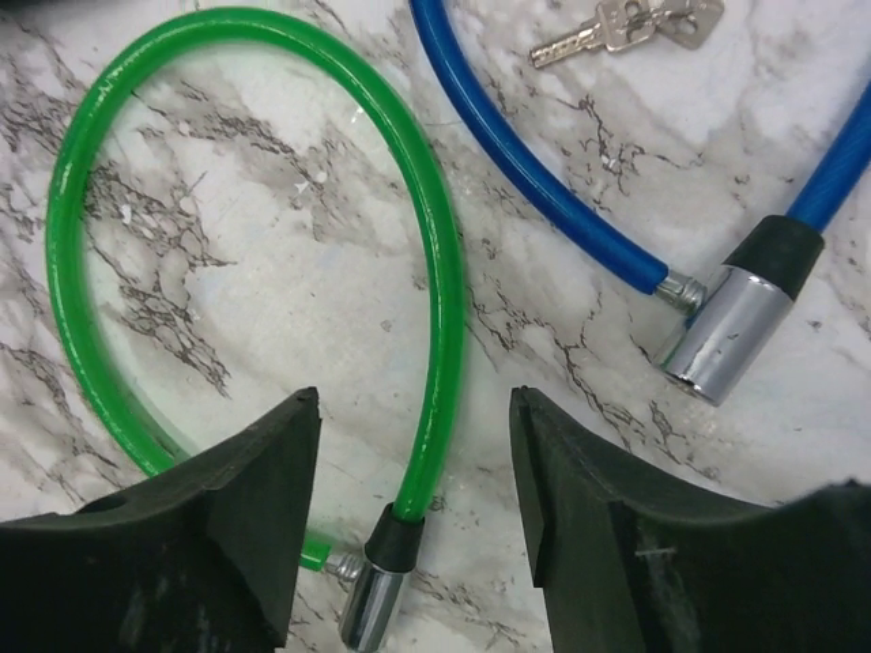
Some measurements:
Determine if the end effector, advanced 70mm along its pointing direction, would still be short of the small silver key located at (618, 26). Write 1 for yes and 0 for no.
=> 1
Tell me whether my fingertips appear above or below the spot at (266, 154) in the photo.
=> The fingertips appear below the spot at (266, 154) in the photo.
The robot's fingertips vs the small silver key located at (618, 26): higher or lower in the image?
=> The robot's fingertips are lower in the image.
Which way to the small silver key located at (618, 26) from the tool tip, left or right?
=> It's right for the small silver key located at (618, 26).
